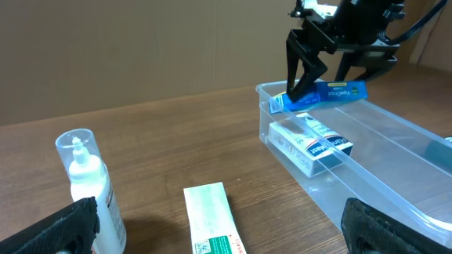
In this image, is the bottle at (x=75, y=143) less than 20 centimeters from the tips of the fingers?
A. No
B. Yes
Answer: B
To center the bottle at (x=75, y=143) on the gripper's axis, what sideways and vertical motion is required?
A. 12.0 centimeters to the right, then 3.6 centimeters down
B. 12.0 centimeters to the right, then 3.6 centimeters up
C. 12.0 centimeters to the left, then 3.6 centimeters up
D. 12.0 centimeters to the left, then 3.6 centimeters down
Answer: D
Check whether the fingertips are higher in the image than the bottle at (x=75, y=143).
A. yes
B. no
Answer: B
